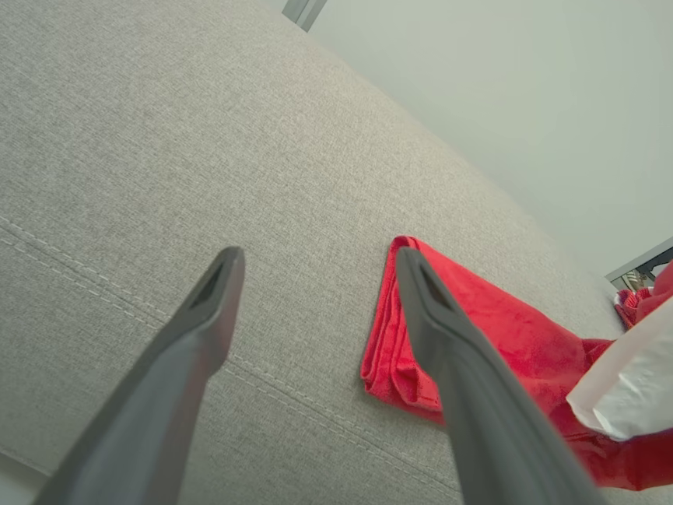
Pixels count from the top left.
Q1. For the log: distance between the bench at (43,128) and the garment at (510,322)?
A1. Roughly 31.4 cm in a straight line.

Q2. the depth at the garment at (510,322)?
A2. The camera is 28.3 cm from the garment at (510,322).

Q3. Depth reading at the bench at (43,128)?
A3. 17.6 cm.

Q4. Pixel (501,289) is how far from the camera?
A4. Approximately 29.8 cm.

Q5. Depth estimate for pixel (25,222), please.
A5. Maybe 16.5 cm.

